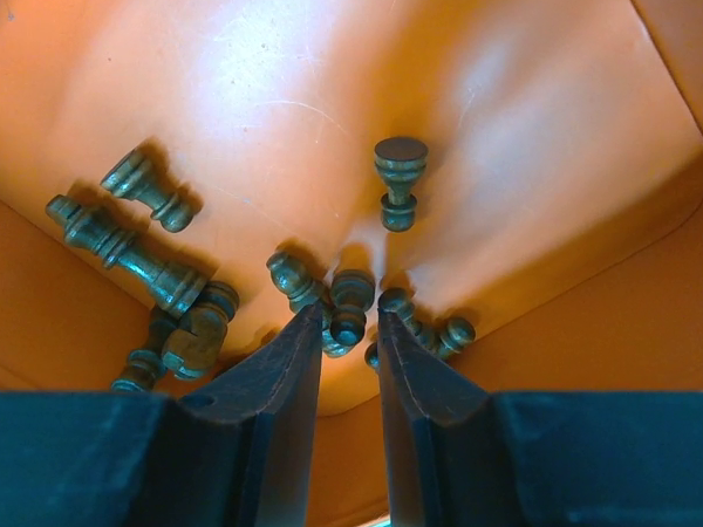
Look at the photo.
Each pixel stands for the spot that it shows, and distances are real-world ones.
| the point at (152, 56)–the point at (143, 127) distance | 2.2 cm |
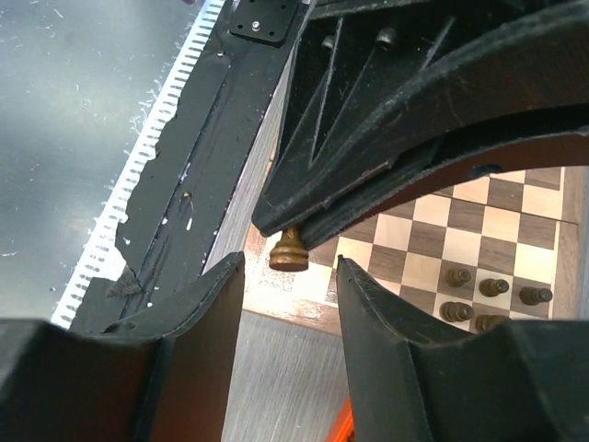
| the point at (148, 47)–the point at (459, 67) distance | 45.8 cm |
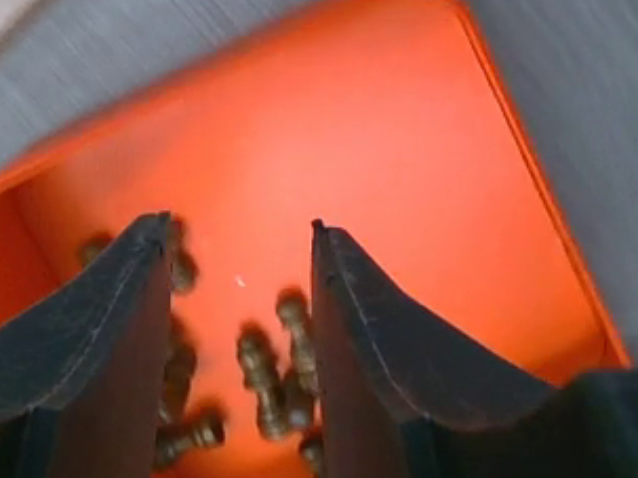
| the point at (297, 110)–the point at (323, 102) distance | 1.0 cm |
